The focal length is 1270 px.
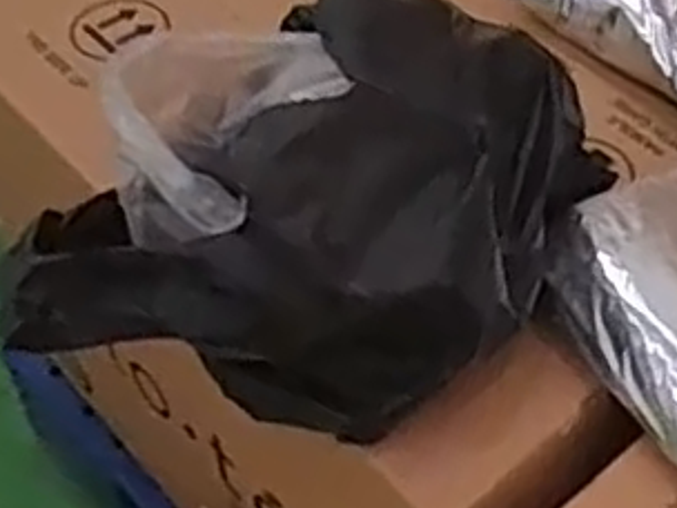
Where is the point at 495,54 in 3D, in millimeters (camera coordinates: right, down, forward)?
(64, -81, 511)

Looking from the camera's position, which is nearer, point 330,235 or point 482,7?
point 330,235

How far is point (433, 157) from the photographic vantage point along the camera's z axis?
0.474 metres

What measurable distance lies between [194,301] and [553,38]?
317 mm

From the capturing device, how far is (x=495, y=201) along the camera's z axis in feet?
1.656

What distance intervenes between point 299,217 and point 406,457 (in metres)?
0.134

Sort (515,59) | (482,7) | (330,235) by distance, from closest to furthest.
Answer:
(330,235), (515,59), (482,7)

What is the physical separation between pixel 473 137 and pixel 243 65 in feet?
0.379

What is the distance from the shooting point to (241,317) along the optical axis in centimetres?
48.1

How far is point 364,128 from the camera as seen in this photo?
460mm

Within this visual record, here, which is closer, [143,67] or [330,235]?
[330,235]

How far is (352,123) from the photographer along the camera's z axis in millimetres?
459

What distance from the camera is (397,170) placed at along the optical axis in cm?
46.8

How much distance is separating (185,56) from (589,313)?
19.9 centimetres

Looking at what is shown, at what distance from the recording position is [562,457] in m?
0.539

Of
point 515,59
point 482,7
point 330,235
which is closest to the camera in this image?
point 330,235

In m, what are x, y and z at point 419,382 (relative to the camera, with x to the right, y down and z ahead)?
(0.032, 0.050, 0.499)

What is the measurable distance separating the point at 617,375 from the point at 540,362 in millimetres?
44

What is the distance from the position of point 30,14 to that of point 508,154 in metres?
0.394

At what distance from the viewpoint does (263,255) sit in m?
0.463

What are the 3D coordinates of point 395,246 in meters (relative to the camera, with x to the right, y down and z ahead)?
(0.021, -0.003, 0.472)

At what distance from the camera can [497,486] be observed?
20.82 inches
